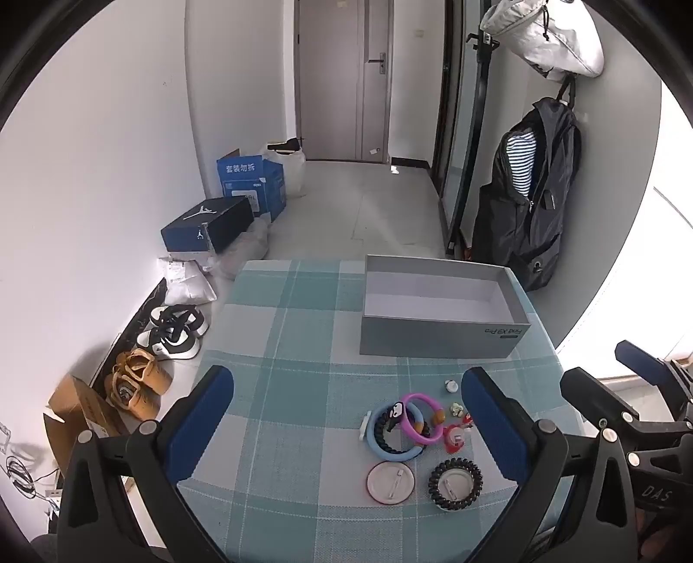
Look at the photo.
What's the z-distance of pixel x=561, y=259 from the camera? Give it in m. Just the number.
0.438

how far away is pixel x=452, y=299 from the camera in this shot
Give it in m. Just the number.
0.338

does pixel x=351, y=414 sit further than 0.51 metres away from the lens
no

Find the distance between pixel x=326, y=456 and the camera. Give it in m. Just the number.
0.205

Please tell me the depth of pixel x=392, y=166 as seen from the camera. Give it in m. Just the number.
2.183

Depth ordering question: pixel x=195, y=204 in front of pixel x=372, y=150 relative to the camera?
yes

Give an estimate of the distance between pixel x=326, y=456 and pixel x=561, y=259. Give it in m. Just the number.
0.583

